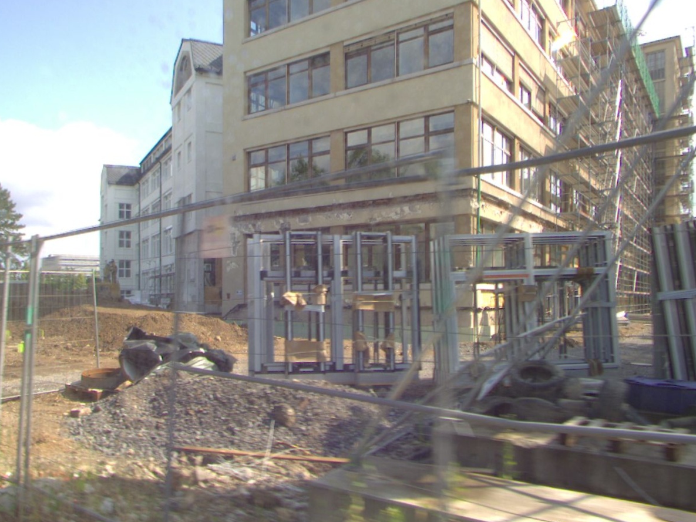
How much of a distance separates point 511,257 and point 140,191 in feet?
247

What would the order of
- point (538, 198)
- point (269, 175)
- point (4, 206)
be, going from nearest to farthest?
point (538, 198) < point (269, 175) < point (4, 206)

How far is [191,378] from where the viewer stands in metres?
7.33

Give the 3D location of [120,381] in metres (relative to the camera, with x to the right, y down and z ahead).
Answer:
(-3.44, 1.75, 8.29)

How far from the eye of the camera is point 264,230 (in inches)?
1120

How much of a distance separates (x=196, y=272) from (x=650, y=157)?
170ft

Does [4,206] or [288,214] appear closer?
[288,214]

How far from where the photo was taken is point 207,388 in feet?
23.2

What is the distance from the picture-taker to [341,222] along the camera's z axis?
26099 mm

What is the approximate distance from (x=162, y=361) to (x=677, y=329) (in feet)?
23.3

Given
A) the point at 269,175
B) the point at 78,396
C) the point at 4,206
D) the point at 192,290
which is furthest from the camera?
the point at 4,206

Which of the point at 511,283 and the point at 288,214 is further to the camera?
the point at 288,214

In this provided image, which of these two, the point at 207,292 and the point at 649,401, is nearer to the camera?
the point at 649,401

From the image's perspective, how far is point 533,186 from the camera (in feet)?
111

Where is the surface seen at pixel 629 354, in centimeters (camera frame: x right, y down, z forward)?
(873, 287, 1923)

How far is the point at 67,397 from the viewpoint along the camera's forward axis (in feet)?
26.9

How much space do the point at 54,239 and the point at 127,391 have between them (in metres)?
4.12

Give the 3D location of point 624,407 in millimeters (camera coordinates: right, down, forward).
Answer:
(2871, 1491, 6410)

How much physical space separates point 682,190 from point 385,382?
76.6 m

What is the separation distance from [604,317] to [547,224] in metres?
25.9

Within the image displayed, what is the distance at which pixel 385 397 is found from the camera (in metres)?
9.24

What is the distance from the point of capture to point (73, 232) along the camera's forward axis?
3.75 m

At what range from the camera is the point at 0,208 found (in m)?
73.3
